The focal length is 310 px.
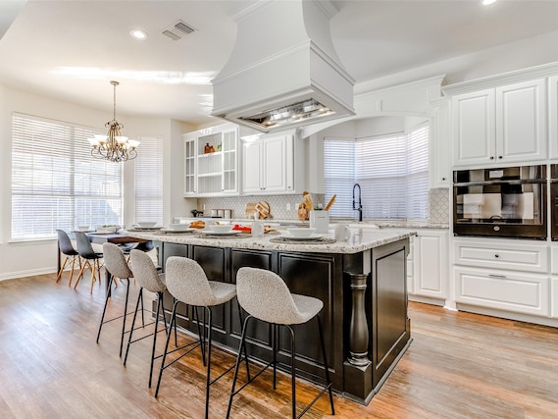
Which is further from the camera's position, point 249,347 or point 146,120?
point 146,120

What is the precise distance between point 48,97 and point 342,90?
5.18 m

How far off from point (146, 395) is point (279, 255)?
1.21 m

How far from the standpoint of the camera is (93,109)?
18.9ft

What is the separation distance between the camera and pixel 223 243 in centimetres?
208

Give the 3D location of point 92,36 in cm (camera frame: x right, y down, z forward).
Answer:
(-202, -186, 329)

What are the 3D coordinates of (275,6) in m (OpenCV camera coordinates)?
(-0.04, -1.68, 2.58)

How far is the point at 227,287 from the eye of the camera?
214cm

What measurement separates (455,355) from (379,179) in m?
3.20

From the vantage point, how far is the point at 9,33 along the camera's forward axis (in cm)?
323

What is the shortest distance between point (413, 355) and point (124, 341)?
7.96 feet

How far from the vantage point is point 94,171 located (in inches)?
231

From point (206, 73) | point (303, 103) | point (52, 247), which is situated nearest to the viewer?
point (303, 103)

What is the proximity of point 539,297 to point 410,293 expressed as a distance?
1242 mm

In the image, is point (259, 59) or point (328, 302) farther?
point (259, 59)

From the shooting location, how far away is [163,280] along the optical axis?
7.89ft

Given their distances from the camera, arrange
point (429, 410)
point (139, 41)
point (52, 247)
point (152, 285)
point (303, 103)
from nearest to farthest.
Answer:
point (429, 410), point (152, 285), point (303, 103), point (139, 41), point (52, 247)

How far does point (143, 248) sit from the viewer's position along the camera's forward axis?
4.55 metres

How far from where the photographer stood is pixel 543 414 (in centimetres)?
182

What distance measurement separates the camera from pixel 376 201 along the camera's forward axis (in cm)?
528

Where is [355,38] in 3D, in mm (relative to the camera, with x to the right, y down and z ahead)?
(821, -1846, 3405)

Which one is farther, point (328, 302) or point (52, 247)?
point (52, 247)

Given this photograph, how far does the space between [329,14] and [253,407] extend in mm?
3142
